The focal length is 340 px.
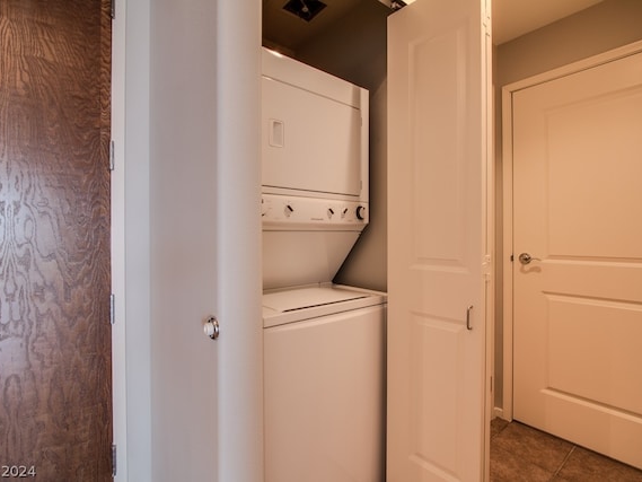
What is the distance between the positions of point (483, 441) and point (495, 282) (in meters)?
1.41

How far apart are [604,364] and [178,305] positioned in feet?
7.80

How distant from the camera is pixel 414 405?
1.48m

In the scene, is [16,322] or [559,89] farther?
[559,89]

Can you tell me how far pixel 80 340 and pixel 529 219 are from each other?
2606 millimetres

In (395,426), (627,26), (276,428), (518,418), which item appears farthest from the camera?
(518,418)

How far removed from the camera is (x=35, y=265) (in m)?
1.31

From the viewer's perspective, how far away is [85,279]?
141 cm

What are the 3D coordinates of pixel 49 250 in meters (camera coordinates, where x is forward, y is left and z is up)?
(1.34, 1.06, -0.03)

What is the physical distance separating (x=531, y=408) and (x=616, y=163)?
1.65 metres

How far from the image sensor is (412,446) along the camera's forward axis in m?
1.49

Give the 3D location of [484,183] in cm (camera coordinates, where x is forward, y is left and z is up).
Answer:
(127, -62, 22)

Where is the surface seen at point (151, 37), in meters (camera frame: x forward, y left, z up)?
(1.50, 0.74, 0.89)

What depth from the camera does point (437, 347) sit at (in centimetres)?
140

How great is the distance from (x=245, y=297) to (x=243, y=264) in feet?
0.31

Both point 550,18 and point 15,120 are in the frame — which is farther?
point 550,18

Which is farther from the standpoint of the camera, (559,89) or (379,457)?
(559,89)

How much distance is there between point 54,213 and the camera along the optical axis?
4.42 feet

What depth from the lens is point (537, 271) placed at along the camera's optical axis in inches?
88.8

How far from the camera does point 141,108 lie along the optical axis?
150 centimetres

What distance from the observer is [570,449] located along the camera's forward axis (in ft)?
6.78

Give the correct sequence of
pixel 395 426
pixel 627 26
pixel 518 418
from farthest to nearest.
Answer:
1. pixel 518 418
2. pixel 627 26
3. pixel 395 426

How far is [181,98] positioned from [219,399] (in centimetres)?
100
